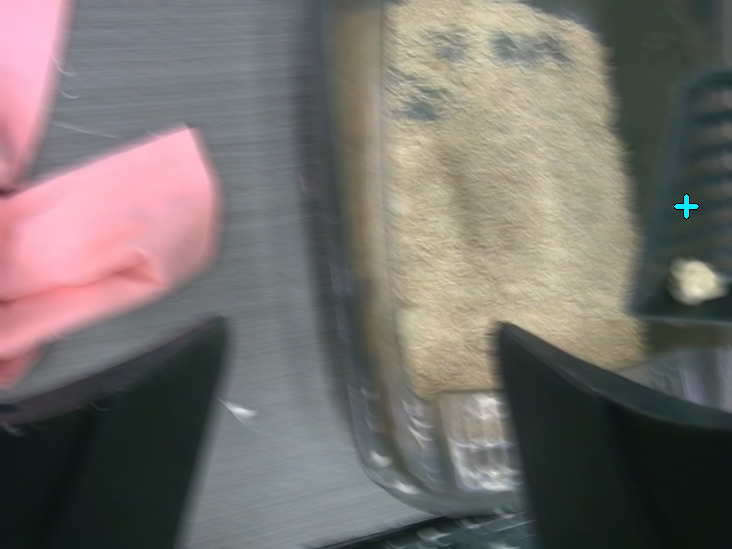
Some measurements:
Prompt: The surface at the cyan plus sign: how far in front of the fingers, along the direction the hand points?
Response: Around 3.8 centimetres to go.

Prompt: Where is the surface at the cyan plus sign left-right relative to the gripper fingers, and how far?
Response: 11.6 centimetres right.

